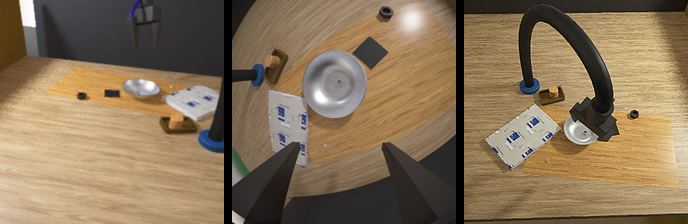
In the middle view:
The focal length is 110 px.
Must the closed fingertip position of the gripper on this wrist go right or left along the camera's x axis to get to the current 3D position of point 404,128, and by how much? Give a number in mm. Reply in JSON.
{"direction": "right", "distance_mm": 156}

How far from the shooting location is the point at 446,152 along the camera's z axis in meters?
0.336

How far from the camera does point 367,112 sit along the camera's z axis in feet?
0.858

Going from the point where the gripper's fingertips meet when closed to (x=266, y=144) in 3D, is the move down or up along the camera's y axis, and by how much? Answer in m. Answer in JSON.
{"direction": "down", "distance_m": 0.114}

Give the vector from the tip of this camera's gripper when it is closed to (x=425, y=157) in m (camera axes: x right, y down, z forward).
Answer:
(0.425, 0.200, 0.310)

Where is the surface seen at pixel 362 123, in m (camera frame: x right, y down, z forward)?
(0.047, 0.029, 0.270)

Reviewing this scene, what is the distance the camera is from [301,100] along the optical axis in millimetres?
281

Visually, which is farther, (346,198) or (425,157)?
(346,198)

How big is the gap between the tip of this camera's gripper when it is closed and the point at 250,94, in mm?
501

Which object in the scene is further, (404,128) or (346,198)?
(346,198)

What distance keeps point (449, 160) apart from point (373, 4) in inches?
25.29

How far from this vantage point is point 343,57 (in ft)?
0.723

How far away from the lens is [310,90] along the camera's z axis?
25.8 cm

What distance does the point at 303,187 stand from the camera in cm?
41.1

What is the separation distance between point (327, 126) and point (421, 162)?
19.87 inches

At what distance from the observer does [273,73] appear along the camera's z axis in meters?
0.302

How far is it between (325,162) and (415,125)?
0.959 ft

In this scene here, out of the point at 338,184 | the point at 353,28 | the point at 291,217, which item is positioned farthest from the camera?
the point at 291,217

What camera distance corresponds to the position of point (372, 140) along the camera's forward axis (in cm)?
27.4

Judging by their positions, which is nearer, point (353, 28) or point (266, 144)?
point (353, 28)

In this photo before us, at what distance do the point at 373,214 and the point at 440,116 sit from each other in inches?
18.58

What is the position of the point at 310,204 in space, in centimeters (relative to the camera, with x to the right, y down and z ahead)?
(-25.8, 71.2, 60.6)

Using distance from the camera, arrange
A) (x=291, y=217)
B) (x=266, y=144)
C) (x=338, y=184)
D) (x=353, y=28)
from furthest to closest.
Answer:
(x=291, y=217) > (x=266, y=144) > (x=338, y=184) > (x=353, y=28)

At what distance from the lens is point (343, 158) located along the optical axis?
309mm

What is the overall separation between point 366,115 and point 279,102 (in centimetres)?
26.5

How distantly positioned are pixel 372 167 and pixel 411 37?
0.376m

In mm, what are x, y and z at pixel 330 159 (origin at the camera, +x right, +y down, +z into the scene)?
(-41, 151, 322)
